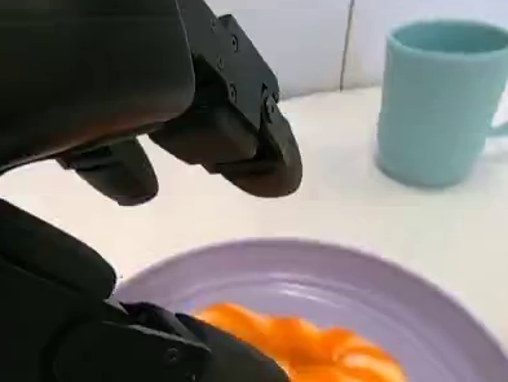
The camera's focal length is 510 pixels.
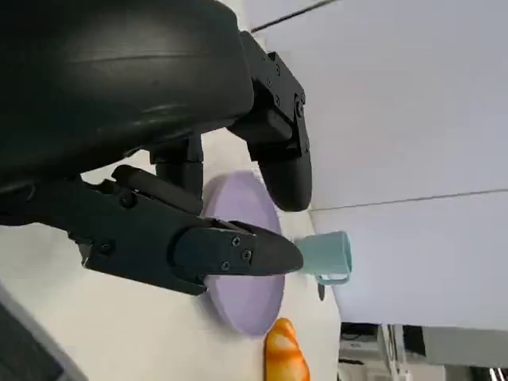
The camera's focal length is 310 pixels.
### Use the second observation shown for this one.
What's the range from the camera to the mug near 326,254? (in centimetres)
~55.4 centimetres.

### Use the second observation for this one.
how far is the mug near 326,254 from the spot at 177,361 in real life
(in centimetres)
~34.4 centimetres.

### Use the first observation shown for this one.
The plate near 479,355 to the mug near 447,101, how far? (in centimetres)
~16.5 centimetres.

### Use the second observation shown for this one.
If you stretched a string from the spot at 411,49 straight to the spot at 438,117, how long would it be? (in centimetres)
~12.1 centimetres.

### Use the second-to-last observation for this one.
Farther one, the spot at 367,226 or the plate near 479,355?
The spot at 367,226.

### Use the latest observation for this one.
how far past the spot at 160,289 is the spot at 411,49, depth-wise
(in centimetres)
~21.3 centimetres.

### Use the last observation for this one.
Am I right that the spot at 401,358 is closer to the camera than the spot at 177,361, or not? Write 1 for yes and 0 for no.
0

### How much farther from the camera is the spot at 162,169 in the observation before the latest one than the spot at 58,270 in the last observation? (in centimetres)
21.0 centimetres.

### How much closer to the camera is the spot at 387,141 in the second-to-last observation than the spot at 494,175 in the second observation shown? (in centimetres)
14.6 centimetres.

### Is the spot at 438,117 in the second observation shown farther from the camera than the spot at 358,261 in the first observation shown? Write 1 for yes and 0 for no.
1

